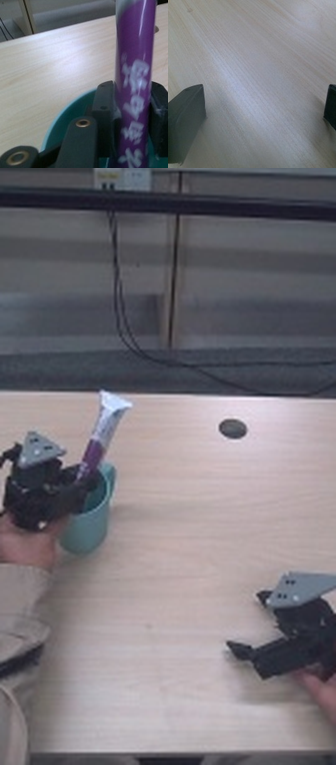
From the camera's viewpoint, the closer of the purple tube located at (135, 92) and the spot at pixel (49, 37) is the purple tube located at (135, 92).
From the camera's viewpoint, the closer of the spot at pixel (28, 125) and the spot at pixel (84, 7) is the spot at pixel (28, 125).
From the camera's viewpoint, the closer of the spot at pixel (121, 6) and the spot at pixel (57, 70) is the spot at pixel (121, 6).
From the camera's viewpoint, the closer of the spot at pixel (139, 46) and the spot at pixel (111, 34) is the spot at pixel (139, 46).
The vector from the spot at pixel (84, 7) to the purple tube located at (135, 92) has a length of 2.011 metres.
